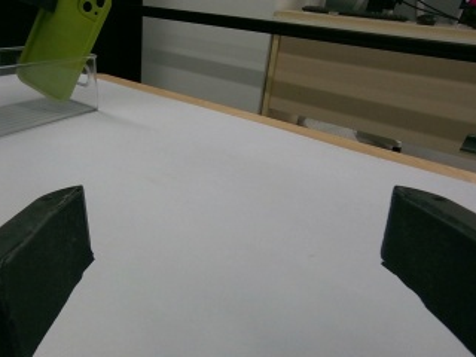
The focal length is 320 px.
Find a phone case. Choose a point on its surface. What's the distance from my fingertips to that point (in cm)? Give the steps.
Where the fingertips would meet: at (231, 197), depth ~ 11.2 cm
Phone case: at (66, 30), depth ~ 40.5 cm
Forward = object depth - fingertip depth = 40.5 - 11.2 = 29.3 cm
Right of the fingertips ~ -18.5 cm
Down from the fingertips ~ -19.3 cm
Total distance = sqrt(forward**2 + right**2 + down**2) = sqrt(29.3**2 + (-18.5)**2 + (-19.3)**2) = 39.7 cm
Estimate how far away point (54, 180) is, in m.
0.289
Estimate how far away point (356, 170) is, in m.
0.347
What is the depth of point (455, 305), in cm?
7.4
